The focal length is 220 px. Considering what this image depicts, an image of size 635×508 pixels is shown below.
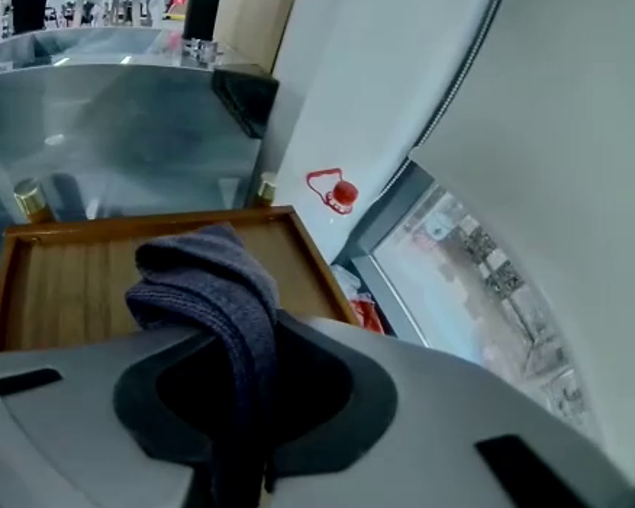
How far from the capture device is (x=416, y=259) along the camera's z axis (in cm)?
63.7

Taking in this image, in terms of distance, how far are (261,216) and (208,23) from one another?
0.335m

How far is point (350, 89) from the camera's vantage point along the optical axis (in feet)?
0.659

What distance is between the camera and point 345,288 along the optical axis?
1.792 feet

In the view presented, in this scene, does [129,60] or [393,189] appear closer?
[129,60]

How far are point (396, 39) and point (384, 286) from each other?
52.5cm

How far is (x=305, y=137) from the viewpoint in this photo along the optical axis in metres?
0.228

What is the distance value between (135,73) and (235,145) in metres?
0.113

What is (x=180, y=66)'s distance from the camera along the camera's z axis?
0.343 ft

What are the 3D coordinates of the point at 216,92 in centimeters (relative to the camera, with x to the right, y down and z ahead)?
(-7.9, -13.2, 13.4)

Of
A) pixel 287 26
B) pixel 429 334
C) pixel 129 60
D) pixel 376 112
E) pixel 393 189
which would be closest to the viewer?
pixel 129 60

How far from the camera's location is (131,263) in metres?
0.141

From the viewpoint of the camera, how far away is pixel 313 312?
210 millimetres

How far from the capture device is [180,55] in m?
0.120

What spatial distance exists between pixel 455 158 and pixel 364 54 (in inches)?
7.56

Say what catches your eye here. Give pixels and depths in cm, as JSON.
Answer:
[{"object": "cloth", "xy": [218, 293], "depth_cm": 9.1}]

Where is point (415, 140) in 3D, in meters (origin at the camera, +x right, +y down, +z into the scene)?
(0.175, -0.184, 0.338)

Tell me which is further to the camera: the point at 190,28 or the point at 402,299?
the point at 402,299
